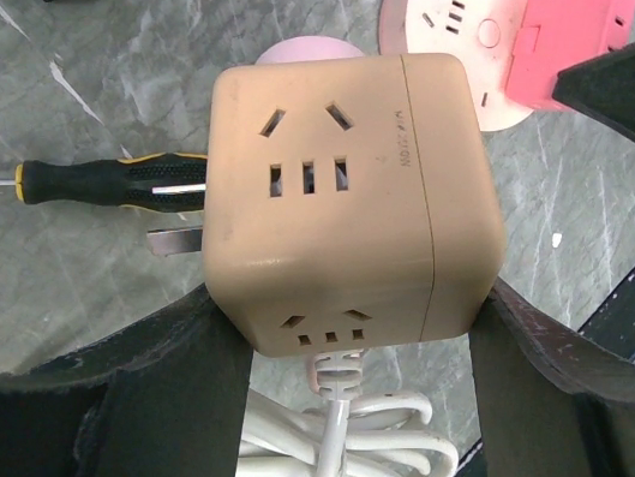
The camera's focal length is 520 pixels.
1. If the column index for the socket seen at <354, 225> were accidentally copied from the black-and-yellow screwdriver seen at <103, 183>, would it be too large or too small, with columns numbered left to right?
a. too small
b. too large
a
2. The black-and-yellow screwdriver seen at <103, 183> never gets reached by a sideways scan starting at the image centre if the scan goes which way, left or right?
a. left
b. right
b
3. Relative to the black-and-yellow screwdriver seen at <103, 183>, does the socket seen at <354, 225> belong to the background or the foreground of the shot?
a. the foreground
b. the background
a
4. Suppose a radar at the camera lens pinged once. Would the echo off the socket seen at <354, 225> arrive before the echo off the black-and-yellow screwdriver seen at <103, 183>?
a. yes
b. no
a
